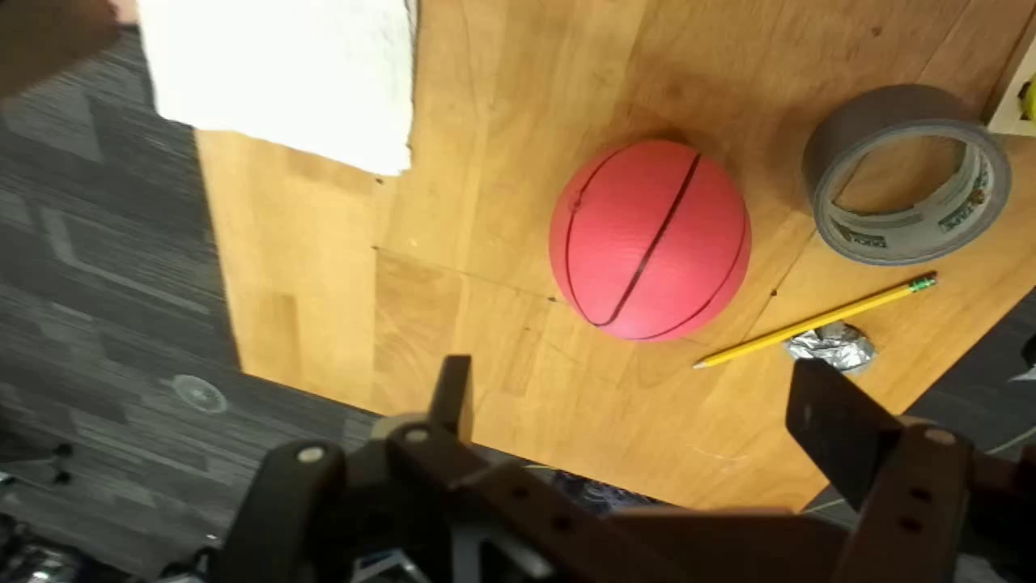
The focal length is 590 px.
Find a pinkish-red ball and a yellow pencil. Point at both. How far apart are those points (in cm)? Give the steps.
Pinkish-red ball: at (650, 240), depth ≈ 31.7 cm
Yellow pencil: at (809, 325), depth ≈ 43.4 cm
Difference in the image plane ≈ 15.1 cm
Depth difference = 43.4 − 31.7 = 11.7 cm
Straight-line distance = √(difference in the image plane² + depth difference²) = √(15.1² + 11.7²) = 19.1 cm
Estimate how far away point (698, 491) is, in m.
0.595
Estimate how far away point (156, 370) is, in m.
2.149
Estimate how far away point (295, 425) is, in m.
2.173
